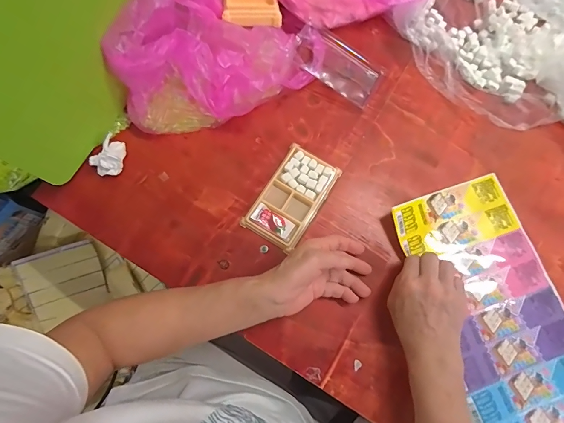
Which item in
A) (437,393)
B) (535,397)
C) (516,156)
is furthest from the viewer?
(516,156)

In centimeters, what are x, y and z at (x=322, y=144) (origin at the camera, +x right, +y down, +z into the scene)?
(6.0, -9.7, 47.8)

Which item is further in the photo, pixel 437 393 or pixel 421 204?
pixel 421 204

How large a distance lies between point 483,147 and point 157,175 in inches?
18.67

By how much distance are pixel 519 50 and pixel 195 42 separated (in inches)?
18.99

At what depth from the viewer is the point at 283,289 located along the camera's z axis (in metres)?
0.348

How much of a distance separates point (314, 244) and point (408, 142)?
221mm

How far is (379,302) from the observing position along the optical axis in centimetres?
42.2

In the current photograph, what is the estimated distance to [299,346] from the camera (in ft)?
1.336

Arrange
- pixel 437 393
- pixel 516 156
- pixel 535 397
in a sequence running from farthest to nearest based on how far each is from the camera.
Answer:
pixel 516 156
pixel 535 397
pixel 437 393

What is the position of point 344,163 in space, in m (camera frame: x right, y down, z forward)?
(0.090, -0.069, 0.471)

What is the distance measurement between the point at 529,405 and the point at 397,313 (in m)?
0.203

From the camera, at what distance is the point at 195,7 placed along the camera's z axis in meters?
0.424

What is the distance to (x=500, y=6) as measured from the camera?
20.69 inches

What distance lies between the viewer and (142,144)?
1.558 feet

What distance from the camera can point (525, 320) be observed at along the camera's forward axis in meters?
0.410

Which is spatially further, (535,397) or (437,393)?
(535,397)

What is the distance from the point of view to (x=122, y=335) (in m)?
0.336

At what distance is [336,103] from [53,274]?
846 millimetres

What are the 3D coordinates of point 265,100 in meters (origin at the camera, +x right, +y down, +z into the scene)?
(-0.024, -0.167, 0.496)

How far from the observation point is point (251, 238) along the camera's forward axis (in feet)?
1.451

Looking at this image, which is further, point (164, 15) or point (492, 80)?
point (492, 80)

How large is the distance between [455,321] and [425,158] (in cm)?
22.6
